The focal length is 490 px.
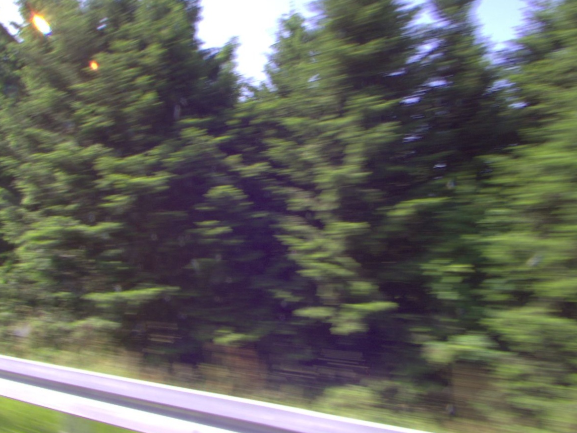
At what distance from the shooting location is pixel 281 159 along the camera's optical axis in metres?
10.5

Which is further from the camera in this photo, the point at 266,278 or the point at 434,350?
the point at 266,278

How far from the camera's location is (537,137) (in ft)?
35.9

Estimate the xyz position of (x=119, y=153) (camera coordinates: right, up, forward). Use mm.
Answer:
(-3914, 1405, 11220)

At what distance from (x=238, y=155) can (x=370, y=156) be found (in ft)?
11.4

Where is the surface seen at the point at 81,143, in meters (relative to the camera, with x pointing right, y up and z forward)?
(-5.29, 1.79, 12.39)

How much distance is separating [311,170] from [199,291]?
3611 millimetres

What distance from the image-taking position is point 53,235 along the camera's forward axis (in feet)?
32.8

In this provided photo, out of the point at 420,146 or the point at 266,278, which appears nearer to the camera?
the point at 266,278

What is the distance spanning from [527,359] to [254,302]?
563 centimetres

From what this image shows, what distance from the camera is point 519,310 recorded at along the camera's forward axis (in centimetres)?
839

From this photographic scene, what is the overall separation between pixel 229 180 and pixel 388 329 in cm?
475

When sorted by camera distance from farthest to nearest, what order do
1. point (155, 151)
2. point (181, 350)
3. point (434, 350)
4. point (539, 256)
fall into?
point (155, 151), point (181, 350), point (434, 350), point (539, 256)

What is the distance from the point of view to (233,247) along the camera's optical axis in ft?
34.2

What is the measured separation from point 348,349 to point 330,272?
230 cm

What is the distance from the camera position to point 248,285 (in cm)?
1113

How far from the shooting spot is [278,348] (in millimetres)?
10046

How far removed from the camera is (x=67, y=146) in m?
10.8

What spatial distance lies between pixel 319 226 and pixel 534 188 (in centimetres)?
464

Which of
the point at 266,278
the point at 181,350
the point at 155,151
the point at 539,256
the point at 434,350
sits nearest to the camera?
the point at 539,256

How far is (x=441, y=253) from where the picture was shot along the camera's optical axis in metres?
9.20

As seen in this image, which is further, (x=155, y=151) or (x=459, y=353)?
(x=155, y=151)

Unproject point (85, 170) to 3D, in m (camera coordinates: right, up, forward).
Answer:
(-4.63, 1.00, 11.00)
